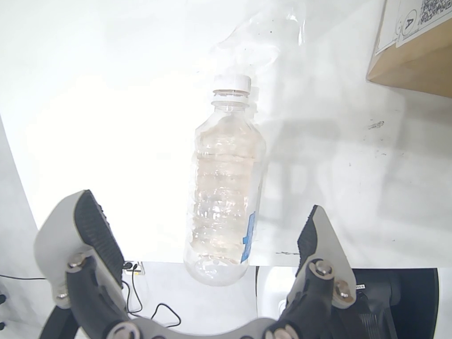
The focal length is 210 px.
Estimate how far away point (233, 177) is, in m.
0.18
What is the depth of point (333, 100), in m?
0.18
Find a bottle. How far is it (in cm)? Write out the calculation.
Pixel: (229, 145)
Endpoints: (216, 285), (237, 75)
Size in pixels = √((237 − 216)² + (285 − 75)²) = 211 px
Real size ≈ 18.0 cm
Depth = focal length × real size ÷ size in pixels = 210 × 18.0 ÷ 211 = 17.9 cm
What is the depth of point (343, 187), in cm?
20.3
